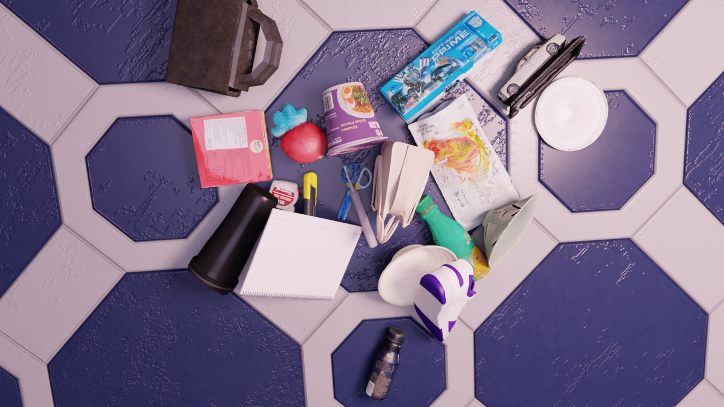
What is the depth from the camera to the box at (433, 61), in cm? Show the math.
Edge pixels: (392, 106), (491, 24)
Real size across the view ≈ 25.9 cm
Size in the image = √((491 − 392)² + (106 − 24)²) = 129 px
Focal length ≈ 520 px
Depth = focal length × real size / size in the image = 520 × 25.9 / 129 = 104.4 cm
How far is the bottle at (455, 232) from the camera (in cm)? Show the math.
Edge pixels: (417, 205), (488, 272)
Real size across the view ≈ 20.4 cm
Size in the image = √((488 − 417)² + (272 − 205)²) = 98 px
Depth = focal length × real size / size in the image = 520 × 20.4 / 98 = 108.2 cm
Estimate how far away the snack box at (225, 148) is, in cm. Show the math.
Edge pixels: (195, 151), (268, 143)
Real size across the view ≈ 15.0 cm
Size in the image = √((268 − 195)² + (151 − 143)²) = 73 px
Depth = focal length × real size / size in the image = 520 × 15.0 / 73 = 106.8 cm
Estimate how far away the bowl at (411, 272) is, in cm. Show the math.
Edge pixels: (439, 246), (385, 301)
Real size across the view ≈ 16.2 cm
Size in the image = √((439 − 385)² + (301 − 246)²) = 77 px
Depth = focal length × real size / size in the image = 520 × 16.2 / 77 = 109.4 cm
